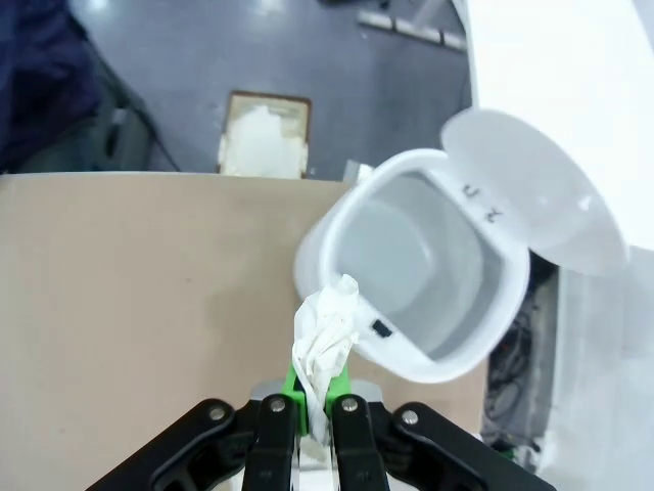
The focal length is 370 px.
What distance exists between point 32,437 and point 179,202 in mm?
302

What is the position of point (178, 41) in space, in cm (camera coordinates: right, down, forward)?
(-56.2, -81.2, 117.1)

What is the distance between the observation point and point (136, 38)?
44.81 inches

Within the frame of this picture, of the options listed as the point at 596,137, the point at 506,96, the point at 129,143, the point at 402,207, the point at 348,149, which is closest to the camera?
the point at 402,207

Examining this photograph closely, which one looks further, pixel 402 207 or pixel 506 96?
pixel 506 96

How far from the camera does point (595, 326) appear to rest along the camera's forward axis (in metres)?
1.11

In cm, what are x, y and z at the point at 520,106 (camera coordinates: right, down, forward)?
(25.3, -19.4, 41.3)

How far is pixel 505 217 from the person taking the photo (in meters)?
0.22

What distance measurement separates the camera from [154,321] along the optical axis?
306 mm

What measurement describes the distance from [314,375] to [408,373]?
0.11m

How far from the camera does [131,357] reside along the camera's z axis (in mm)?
299

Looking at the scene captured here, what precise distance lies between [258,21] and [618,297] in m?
1.68

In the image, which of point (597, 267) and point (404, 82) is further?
point (404, 82)

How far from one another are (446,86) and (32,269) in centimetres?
152.8

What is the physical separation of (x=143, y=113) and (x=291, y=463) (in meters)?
1.19

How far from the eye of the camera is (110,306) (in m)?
0.30

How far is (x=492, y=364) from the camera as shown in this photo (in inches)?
51.17

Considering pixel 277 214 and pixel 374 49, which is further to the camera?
pixel 374 49

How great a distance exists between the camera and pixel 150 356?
0.994ft

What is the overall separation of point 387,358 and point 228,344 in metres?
0.17

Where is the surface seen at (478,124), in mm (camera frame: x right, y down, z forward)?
(70, -61, 155)

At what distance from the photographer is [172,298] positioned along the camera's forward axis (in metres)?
0.31

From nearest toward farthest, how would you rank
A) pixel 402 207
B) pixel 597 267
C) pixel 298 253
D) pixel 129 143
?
pixel 597 267 < pixel 402 207 < pixel 298 253 < pixel 129 143
